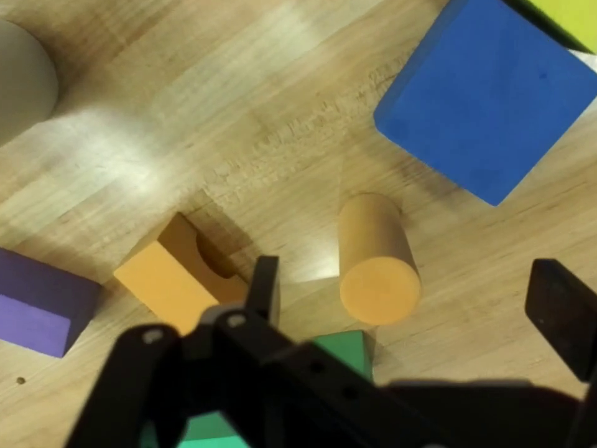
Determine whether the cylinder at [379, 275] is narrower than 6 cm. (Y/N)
Y
